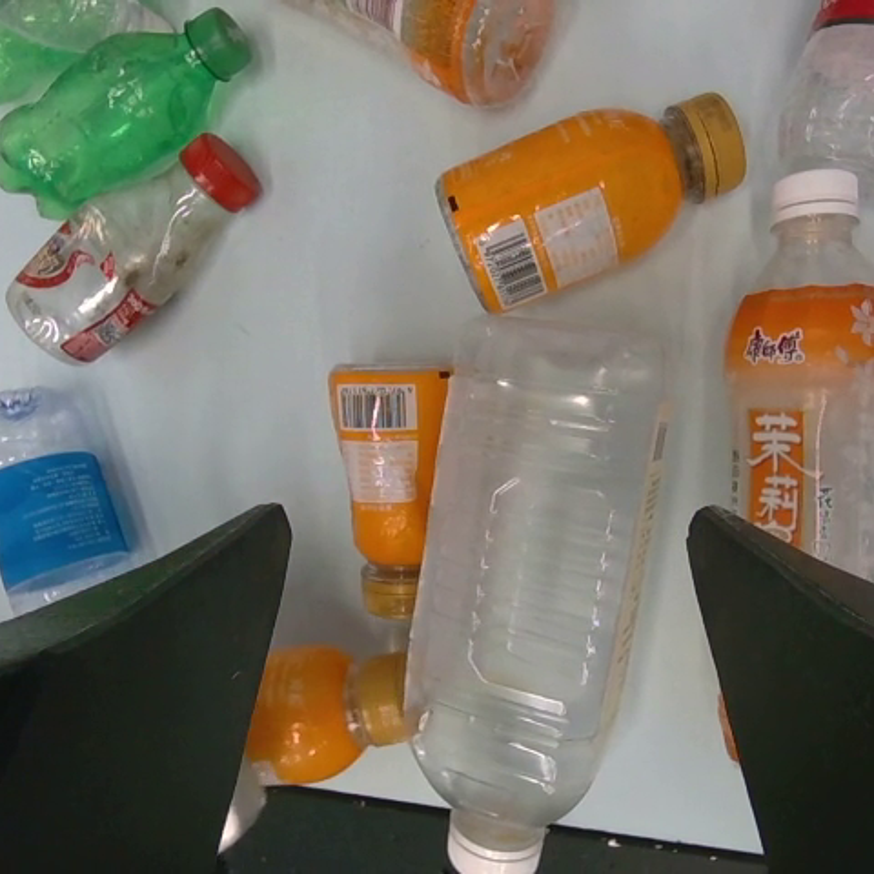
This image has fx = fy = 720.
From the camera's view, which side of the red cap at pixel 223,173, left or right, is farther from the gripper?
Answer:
left
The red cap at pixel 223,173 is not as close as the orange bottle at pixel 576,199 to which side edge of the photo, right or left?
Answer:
right
